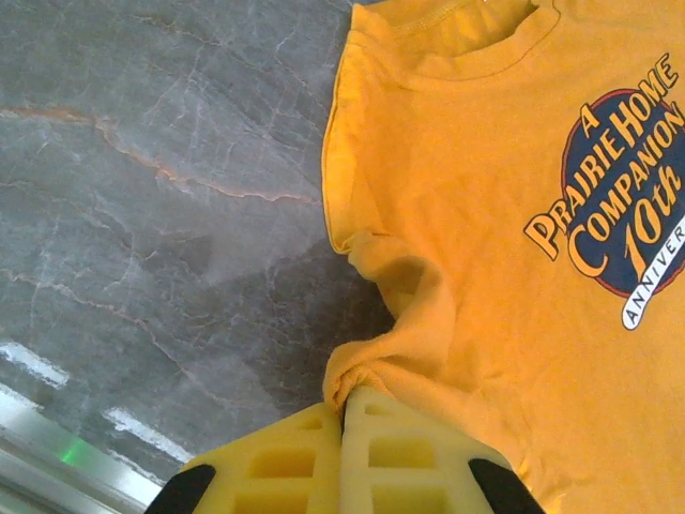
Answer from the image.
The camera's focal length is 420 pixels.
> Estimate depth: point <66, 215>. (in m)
0.196 m, roughly.
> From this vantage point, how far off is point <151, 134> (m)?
Maybe 0.208 m.
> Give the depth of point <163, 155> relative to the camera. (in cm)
Around 21.0 cm.
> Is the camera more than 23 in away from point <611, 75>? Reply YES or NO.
NO
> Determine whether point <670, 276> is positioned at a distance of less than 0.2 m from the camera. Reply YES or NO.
NO
